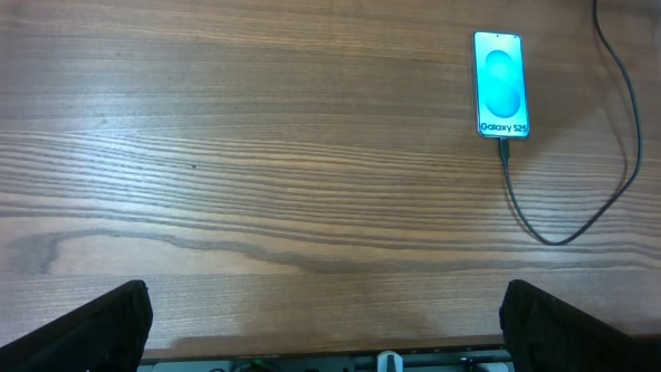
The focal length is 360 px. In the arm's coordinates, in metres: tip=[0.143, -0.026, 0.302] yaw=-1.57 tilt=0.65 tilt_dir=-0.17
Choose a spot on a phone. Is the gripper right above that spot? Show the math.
Phone: pixel (503, 111)
Where the gripper would land: (292, 253)
Gap right in the image ≈ 0.267 m
Gap up in the image ≈ 0.179 m
Image right, in the arm's axes = (cos(yaw), sin(yaw)) = (cos(-1.57), sin(-1.57)) = (0.001, -1.000)
Image up, in the arm's axes = (-sin(yaw), cos(yaw)) = (1.000, 0.001)
Move = gap right × image right + gap up × image up = 0.267 × (0.001, -1.000) + 0.179 × (1.000, 0.001) = (0.179, -0.267) m
New position = tip + move = (0.143, -0.026) + (0.179, -0.267) = (0.322, -0.293) m
Length of the move = √(0.179² + (-0.267)²) = 0.321 m
Lined up (within 0.02 m)? 0.321 ≥ 0.02, so no
